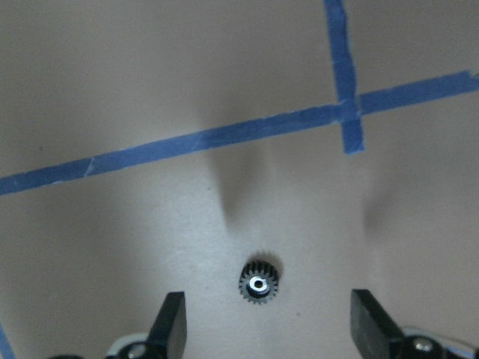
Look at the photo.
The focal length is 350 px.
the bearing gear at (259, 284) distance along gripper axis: 3.3 centimeters
